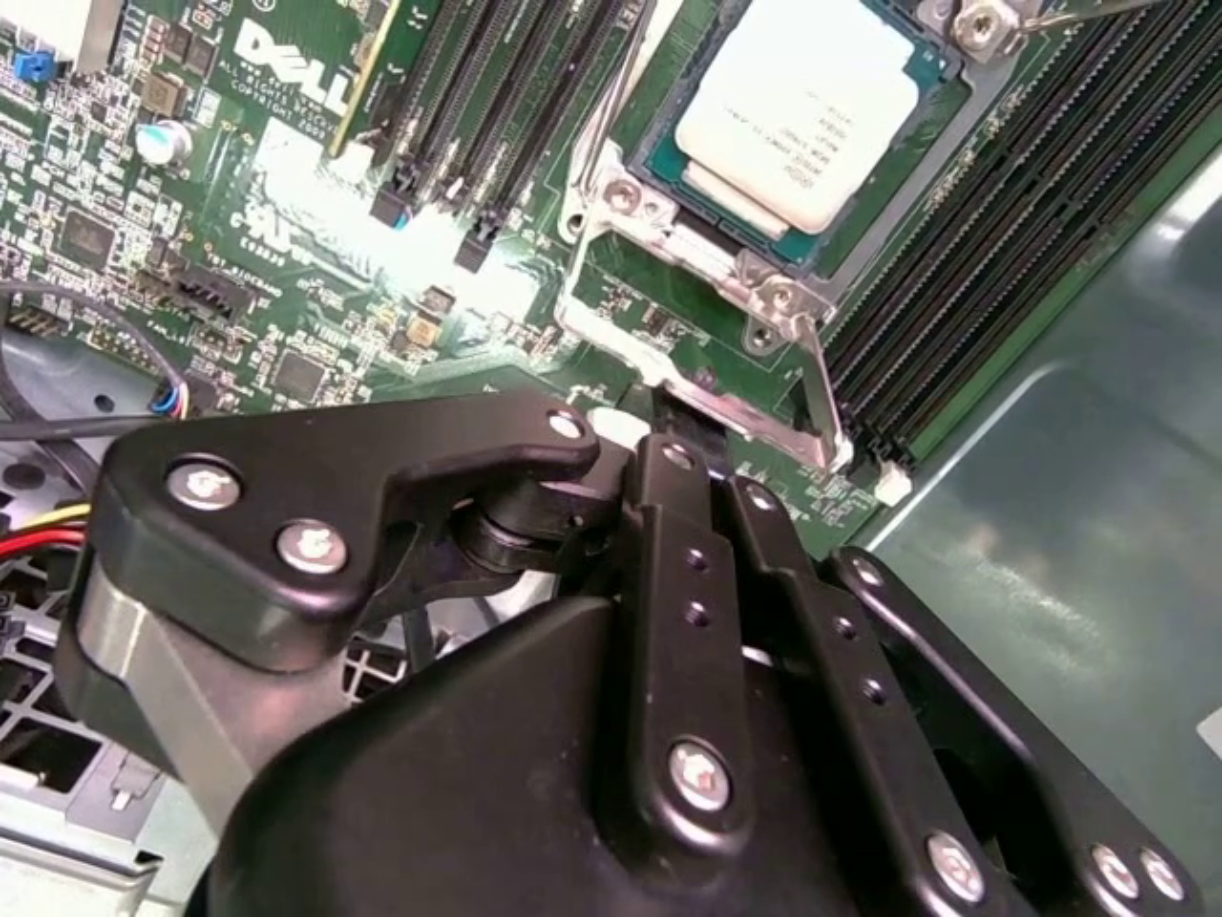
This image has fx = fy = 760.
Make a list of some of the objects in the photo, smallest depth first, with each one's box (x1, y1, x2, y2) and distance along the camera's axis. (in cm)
- blue connector: [13, 50, 57, 84], 16.0 cm
- black memory slot: [372, 0, 466, 166], 16.6 cm
- black memory slot: [491, 0, 624, 212], 16.7 cm
- silver capacitor: [136, 120, 193, 168], 16.7 cm
- black memory slot: [416, 0, 523, 193], 17.2 cm
- black memory slot: [453, 0, 569, 203], 17.4 cm
- green motherboard: [0, 0, 1222, 552], 18.2 cm
- black memory slot: [884, 52, 1222, 437], 18.6 cm
- metal CPU socket bracket: [556, 143, 853, 470], 19.0 cm
- black memory slot: [844, 19, 1188, 418], 19.1 cm
- black memory slot: [827, 21, 1132, 394], 19.1 cm

